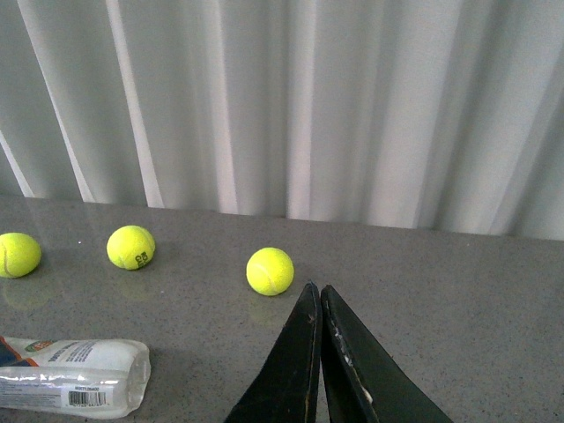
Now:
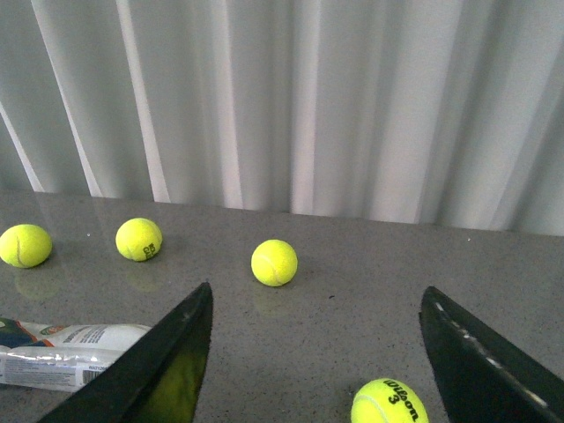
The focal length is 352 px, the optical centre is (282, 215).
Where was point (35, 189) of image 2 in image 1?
[25, 195]
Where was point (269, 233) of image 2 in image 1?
[264, 240]
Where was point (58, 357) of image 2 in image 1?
[43, 377]
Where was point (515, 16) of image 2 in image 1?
[516, 17]
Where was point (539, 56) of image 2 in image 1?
[540, 58]
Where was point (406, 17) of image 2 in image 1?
[404, 18]
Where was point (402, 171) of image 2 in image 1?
[400, 175]
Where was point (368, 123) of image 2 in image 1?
[366, 127]
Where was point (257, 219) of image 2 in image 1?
[253, 225]
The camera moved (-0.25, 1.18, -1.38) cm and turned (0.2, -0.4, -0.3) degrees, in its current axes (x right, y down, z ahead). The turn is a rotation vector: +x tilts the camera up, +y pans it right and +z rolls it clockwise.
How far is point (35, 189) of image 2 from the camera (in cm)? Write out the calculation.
Same point in image 1: (25, 195)
Lens distortion: small
Without the rotation = (25, 195) rotated by (-0.2, 0.4, 0.3) degrees = (29, 195)
Disparity in x = 29 − 35 = -6 px, too small to triangulate
Depth by eye ≈ 78.3 cm
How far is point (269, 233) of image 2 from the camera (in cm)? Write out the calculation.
Same point in image 1: (264, 240)
Lens distortion: small
Without the rotation = (264, 240) rotated by (-0.2, 0.4, 0.3) degrees = (266, 241)
Disparity in y = 241 − 233 = 8 px, too small to triangulate
Depth by eye ≈ 65.3 cm
